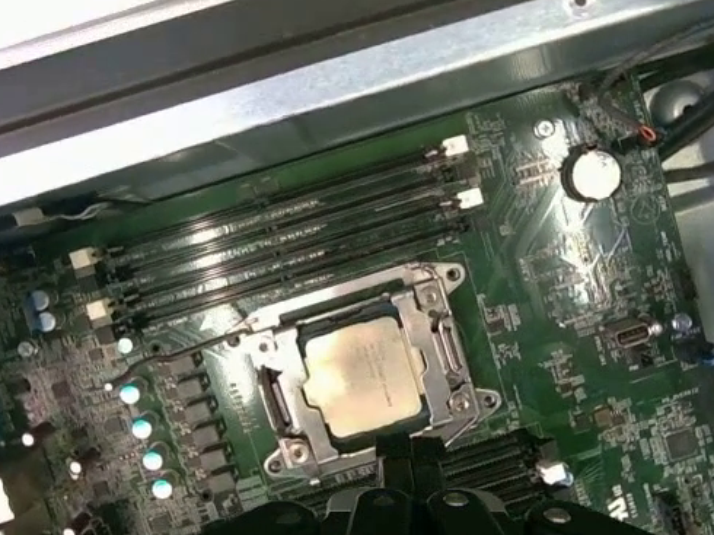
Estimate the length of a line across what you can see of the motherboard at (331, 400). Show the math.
True span ~ 28.8 cm
Opposite edges: (31, 470), (697, 316)
Span in pixels = sqrt((697 - 31)**2 + (470 - 316)**2) = 684 px
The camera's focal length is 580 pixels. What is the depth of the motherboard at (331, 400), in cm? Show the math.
Distance = focal length * true span / span in pixels = 580 * 28.8 / 684 = 24.4 cm
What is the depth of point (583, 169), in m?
0.235
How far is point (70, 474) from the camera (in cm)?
24.1
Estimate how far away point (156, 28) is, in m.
0.085
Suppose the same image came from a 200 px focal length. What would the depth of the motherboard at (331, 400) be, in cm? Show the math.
Distance = focal length * true span / span in pixels = 200 * 28.8 / 684 = 8.4 cm
